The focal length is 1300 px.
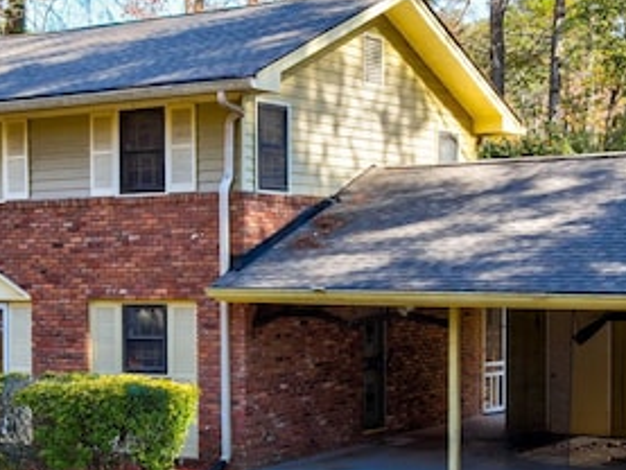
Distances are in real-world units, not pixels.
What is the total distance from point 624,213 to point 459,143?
6.42 meters

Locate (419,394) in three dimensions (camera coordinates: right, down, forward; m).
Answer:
(1.64, 2.47, 20.16)

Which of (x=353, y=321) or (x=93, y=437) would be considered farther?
(x=353, y=321)

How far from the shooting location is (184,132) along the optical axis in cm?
1658

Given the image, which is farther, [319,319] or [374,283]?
[319,319]

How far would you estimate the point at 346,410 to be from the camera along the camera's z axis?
18.2 meters

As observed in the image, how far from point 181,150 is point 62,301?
2682 millimetres

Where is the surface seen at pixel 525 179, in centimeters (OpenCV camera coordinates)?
(276, -71, 1733)

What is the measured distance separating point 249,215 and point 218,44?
270cm

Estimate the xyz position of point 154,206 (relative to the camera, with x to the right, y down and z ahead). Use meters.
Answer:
(-2.03, -0.37, 16.68)

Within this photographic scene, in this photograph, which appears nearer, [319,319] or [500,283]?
[500,283]

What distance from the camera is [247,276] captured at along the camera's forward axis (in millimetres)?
15752

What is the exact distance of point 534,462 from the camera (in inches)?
669

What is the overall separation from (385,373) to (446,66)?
4.79m

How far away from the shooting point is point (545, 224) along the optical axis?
15.5 metres

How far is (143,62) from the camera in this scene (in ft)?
57.3

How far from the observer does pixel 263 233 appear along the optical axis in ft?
54.8

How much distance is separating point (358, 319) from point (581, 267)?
5019 mm

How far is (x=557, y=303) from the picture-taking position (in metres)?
13.4

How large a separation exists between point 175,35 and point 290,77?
2795 millimetres

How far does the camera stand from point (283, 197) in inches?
675
